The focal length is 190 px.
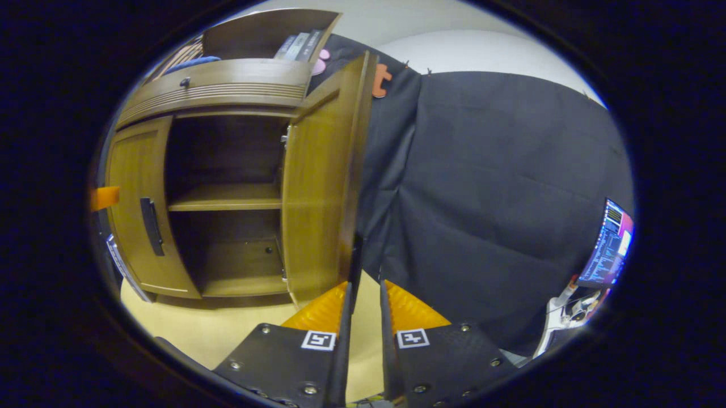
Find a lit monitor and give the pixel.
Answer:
(610, 243)

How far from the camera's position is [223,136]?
45.0 cm

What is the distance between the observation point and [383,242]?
118.0 centimetres

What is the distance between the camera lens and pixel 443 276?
2.783 ft

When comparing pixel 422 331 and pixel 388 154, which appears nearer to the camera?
pixel 422 331

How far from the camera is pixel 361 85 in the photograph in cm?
9.3

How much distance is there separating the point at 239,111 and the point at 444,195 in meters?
0.91

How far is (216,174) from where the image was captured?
479 mm

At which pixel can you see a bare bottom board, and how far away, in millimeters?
[237, 260], 520 millimeters

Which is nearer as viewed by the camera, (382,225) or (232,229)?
(232,229)

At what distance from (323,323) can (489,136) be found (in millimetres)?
957

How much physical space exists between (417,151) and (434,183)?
246mm

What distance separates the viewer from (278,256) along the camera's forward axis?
61.9 cm

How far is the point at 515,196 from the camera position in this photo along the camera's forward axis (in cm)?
58.2

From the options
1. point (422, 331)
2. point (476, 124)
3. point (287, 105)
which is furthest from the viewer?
point (476, 124)

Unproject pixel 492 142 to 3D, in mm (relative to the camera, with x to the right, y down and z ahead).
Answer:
(603, -349, 638)

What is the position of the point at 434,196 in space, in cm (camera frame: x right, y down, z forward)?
(37.4, -6.9, 89.8)

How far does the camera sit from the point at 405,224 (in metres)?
1.04

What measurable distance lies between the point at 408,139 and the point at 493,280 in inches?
39.10
